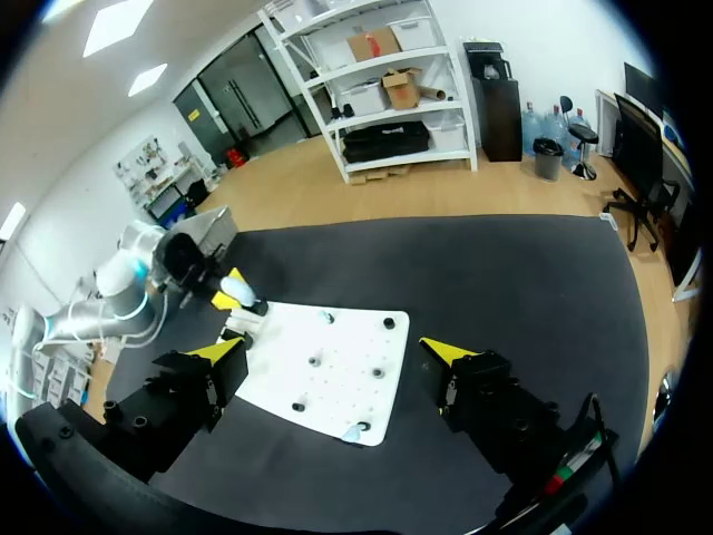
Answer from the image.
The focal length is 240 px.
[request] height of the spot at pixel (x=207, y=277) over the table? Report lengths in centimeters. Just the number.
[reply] 8.1
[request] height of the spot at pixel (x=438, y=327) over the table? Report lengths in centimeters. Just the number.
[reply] 0.0
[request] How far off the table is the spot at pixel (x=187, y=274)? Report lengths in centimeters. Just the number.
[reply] 10.9
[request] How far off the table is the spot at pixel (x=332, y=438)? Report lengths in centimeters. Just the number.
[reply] 0.0
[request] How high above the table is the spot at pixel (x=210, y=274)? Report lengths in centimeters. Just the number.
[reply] 8.0
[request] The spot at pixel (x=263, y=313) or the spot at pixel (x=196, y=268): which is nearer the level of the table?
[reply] spot at pixel (x=263, y=313)
